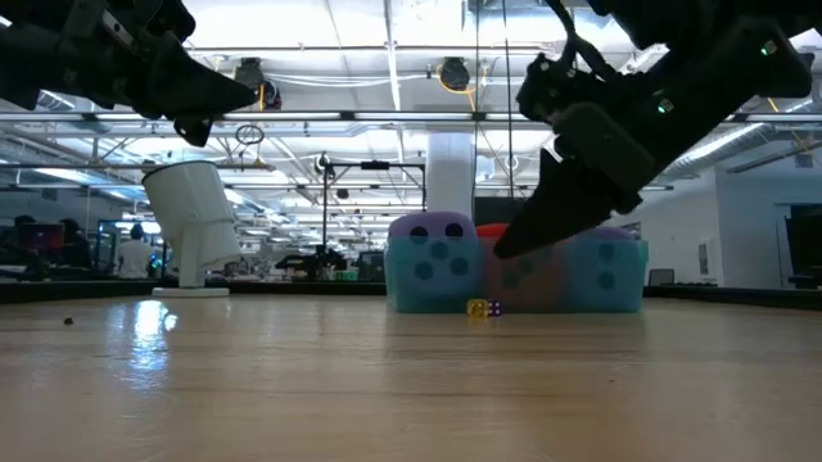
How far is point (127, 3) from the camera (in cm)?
31.1
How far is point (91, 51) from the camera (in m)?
0.285
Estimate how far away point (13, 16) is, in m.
0.366
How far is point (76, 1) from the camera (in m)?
0.283
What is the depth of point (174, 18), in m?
0.387
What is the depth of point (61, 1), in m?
0.357
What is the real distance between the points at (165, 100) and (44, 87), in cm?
12.3
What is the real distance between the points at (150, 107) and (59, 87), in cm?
7.1
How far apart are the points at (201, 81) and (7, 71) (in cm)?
16.6
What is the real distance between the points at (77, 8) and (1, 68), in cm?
14.4
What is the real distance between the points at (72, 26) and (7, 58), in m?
0.133
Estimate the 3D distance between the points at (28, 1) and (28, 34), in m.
0.042
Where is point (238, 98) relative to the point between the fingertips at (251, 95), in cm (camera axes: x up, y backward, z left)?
-0.5, 0.9, 0.8
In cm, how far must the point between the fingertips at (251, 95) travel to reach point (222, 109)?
3.1
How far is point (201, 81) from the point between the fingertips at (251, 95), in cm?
4.1
